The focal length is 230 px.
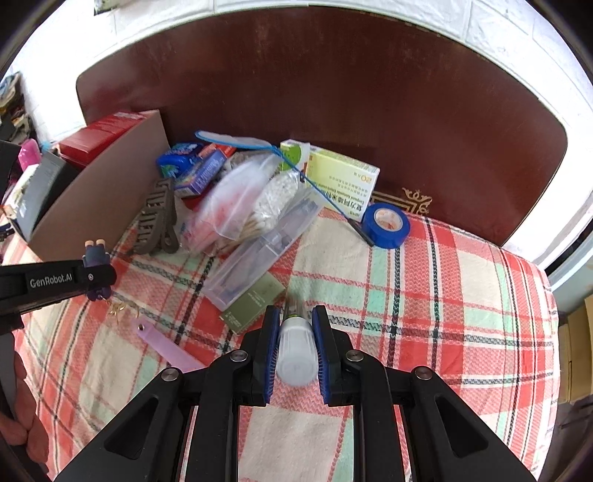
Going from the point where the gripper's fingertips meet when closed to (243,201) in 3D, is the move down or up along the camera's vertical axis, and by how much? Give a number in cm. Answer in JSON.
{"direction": "up", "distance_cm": 8.2}

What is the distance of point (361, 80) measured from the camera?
17.7 cm

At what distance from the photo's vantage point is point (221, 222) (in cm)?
17.9

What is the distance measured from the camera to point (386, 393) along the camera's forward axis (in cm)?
5.8

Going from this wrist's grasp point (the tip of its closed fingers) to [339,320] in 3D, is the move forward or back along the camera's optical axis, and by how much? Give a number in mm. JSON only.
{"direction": "forward", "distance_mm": 91}

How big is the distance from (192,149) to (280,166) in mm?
156

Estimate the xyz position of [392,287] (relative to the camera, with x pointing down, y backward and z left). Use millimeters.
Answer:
(38, -237, -107)

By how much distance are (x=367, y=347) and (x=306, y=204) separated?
0.16 meters

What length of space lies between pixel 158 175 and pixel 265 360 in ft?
1.14

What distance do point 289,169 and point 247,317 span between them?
0.549 ft

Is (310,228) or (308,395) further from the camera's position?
(310,228)

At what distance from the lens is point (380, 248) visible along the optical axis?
0.27 m

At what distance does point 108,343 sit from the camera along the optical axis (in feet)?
0.62

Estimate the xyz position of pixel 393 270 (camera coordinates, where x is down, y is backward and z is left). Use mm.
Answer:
(21, -249, -112)

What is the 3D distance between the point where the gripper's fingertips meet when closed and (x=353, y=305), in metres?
0.12

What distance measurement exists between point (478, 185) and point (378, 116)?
0.548ft

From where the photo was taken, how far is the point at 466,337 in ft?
0.66

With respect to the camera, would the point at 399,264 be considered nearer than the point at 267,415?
No

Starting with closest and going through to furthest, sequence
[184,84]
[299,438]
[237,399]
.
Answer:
[237,399] < [299,438] < [184,84]

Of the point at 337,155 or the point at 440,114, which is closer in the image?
the point at 440,114

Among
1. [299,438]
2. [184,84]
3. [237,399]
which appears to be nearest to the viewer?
[237,399]

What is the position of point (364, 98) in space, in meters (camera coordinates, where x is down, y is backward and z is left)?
(-0.160, -0.192, -0.071)

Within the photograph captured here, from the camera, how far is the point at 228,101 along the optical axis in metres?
0.23

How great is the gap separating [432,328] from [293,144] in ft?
0.89

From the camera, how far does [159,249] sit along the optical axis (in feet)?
0.86

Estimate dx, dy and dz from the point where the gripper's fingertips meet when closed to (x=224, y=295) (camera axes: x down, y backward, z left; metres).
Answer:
(0.002, -0.067, 0.065)

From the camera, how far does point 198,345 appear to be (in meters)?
0.20
